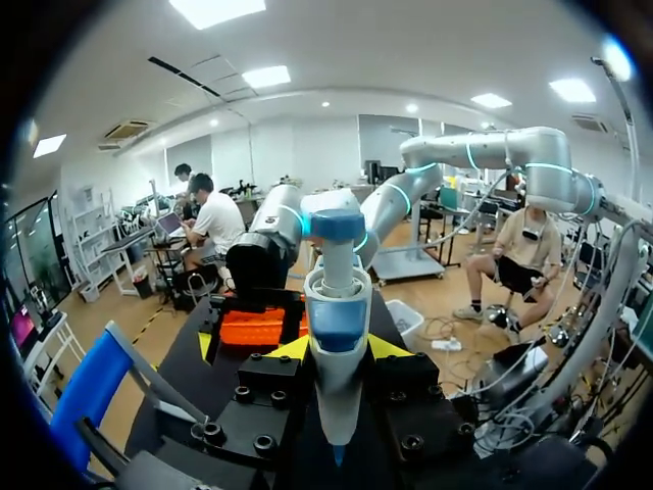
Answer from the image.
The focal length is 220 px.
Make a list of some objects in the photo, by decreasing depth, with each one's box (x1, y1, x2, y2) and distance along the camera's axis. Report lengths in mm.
black computer monitor: [364, 160, 381, 185]; 4902 mm
black computer monitor: [380, 166, 399, 182]; 4882 mm
black computer monitor: [237, 199, 258, 227]; 3730 mm
laptop: [157, 212, 185, 238]; 1801 mm
white plastic basket: [386, 299, 424, 350]; 1422 mm
orange plastic tray: [220, 308, 308, 346]; 484 mm

